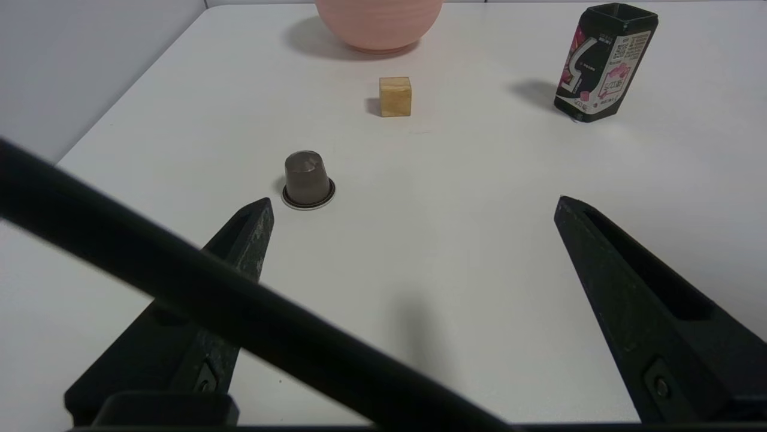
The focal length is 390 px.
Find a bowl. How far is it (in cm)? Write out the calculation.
Position in the image: (379, 26)
Endpoints: (327, 27), (431, 27)
Span in the image = 431 − 327 = 104 px
Physical span ≈ 10.6 cm
Distance from the camera = focal length × physical span / span in the image = 390 × 10.6 / 104 = 39.8 cm
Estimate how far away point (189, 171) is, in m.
0.279
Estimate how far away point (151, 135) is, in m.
0.314
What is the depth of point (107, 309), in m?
0.199
